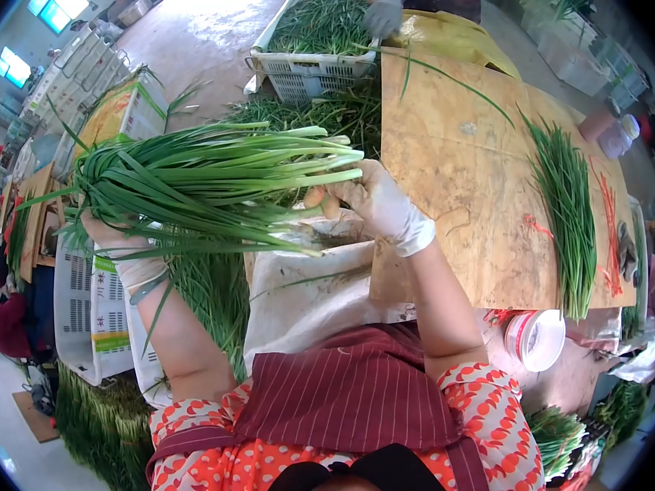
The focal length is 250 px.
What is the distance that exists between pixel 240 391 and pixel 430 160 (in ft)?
1.52

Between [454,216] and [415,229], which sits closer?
[415,229]

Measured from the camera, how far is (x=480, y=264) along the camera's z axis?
0.37m

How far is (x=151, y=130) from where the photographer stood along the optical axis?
0.96 m

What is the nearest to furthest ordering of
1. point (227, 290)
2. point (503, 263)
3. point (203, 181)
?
1. point (203, 181)
2. point (503, 263)
3. point (227, 290)

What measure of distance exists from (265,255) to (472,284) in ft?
1.22

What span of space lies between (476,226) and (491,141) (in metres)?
0.20

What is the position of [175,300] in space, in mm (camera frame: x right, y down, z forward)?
(-183, 67, 258)

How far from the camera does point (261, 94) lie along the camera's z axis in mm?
1034

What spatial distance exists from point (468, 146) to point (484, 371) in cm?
39.8

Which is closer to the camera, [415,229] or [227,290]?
[415,229]

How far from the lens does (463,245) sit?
0.38 meters

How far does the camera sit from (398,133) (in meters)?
0.43

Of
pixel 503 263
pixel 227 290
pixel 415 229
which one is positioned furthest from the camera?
pixel 227 290

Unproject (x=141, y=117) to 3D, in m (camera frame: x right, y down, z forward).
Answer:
(-0.896, -0.628, 0.849)

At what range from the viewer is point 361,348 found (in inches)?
10.67

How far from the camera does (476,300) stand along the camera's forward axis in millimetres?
357

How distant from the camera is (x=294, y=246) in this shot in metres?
0.27

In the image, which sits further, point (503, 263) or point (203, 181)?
point (503, 263)

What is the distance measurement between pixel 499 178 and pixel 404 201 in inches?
12.47

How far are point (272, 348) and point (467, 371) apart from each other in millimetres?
298

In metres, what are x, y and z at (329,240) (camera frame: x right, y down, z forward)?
(0.003, -0.009, 0.497)

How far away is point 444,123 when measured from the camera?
1.388 ft
